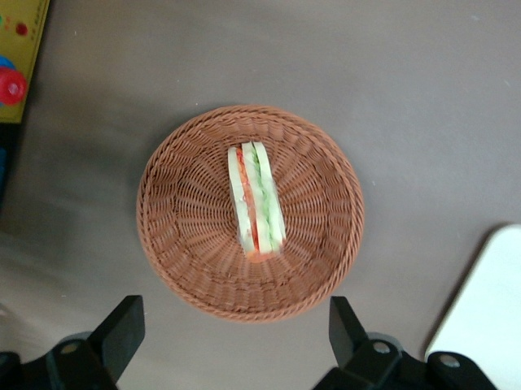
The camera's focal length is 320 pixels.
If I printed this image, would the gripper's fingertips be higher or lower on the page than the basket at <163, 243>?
lower
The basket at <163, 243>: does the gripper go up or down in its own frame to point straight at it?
down
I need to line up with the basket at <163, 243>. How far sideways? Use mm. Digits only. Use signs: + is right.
-125
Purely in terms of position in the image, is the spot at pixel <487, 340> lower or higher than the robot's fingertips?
lower
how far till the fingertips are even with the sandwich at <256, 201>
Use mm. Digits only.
212
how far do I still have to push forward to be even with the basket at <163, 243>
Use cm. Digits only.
27.1
